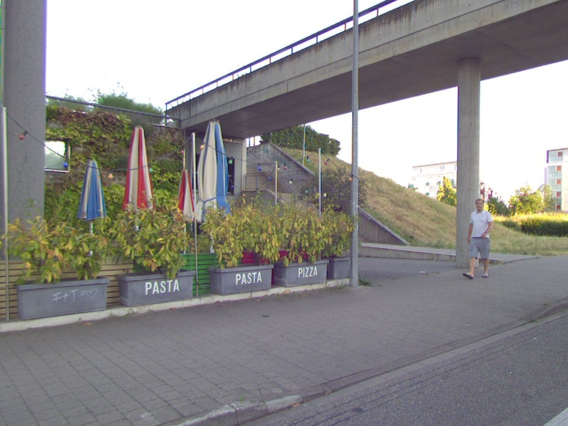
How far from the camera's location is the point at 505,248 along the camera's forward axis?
57.3ft

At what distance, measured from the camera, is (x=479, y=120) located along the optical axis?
12097mm

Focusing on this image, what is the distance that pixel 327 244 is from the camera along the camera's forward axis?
9.10m

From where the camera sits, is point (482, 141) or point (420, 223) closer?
point (482, 141)

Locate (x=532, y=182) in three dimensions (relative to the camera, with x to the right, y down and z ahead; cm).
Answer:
(3880, -457, 6905)

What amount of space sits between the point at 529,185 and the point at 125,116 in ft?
214

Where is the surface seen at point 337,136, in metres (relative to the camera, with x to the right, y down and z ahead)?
(3.73, -5.14, 31.67)

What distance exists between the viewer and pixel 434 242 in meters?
19.6

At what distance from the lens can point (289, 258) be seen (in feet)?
26.5

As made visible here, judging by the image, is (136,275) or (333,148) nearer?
(136,275)

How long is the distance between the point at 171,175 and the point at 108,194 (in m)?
2.95

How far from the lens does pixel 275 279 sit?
8.44 meters

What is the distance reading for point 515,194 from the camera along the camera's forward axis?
6781cm

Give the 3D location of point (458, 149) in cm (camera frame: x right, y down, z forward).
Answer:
(479, -168, 1225)

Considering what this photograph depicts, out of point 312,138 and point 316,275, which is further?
point 312,138

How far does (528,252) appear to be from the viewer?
15.8 m

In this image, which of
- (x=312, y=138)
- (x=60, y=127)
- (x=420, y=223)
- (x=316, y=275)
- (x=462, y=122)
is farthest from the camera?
(x=312, y=138)

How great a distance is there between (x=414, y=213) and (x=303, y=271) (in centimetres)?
1781

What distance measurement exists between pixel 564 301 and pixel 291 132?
23.0m

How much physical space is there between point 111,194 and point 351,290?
14396mm

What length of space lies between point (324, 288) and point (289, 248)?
96 centimetres

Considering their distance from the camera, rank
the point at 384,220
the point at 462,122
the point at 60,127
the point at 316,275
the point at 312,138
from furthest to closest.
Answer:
the point at 312,138, the point at 384,220, the point at 60,127, the point at 462,122, the point at 316,275

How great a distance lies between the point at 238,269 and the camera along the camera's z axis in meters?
7.41
